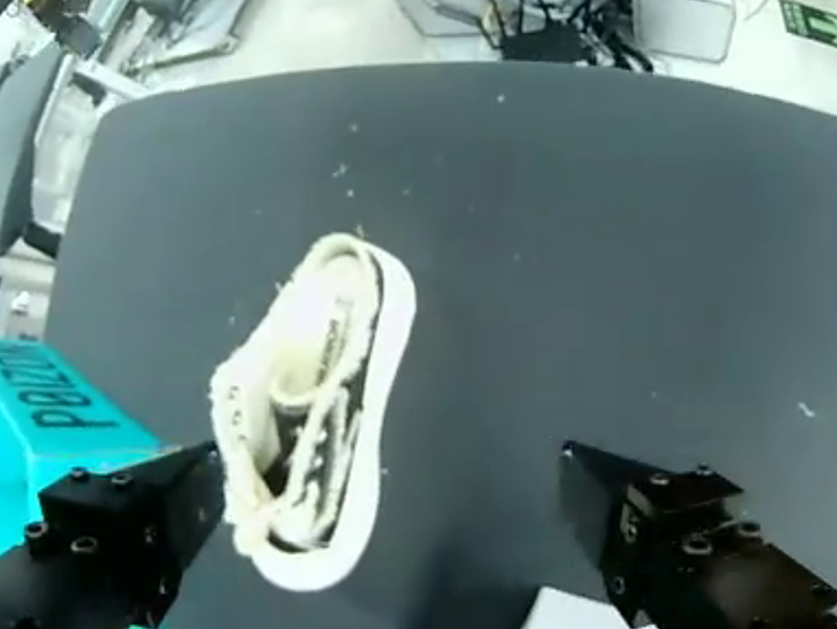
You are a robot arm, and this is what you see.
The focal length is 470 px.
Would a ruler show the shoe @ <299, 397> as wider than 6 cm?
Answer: Yep
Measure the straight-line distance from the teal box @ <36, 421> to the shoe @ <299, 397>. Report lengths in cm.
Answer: 30.7
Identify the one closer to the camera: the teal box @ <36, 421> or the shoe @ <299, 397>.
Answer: shoe
